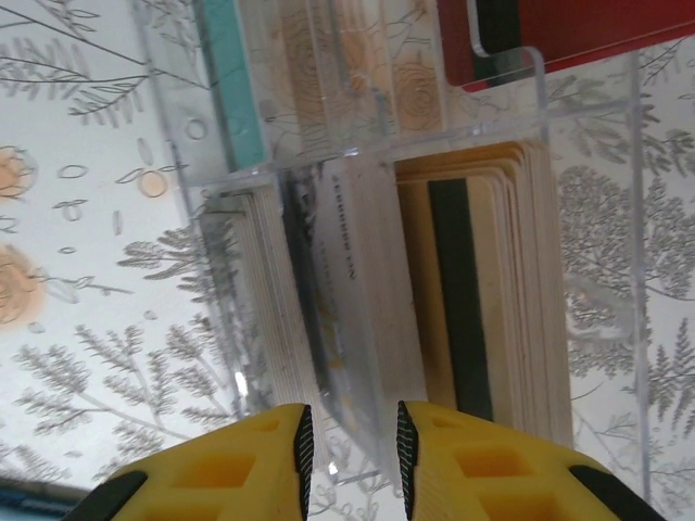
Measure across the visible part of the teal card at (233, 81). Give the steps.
Actual span ≈ 1.4 cm
Edge pixels: (209, 86), (249, 78)
Span in the image = sqrt((249 - 209)^2 + (86 - 78)^2) = 41 px
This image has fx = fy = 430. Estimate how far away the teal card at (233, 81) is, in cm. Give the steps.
Distance from the camera = focal length * actual span / span in the image = 430 * 1.4 / 41 = 14.7 cm
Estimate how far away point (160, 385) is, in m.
0.164
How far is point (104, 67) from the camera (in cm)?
14.3
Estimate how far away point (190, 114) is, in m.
0.152
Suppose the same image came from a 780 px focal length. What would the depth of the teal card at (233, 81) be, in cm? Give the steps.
Distance from the camera = focal length * actual span / span in the image = 780 * 1.4 / 41 = 26.6 cm
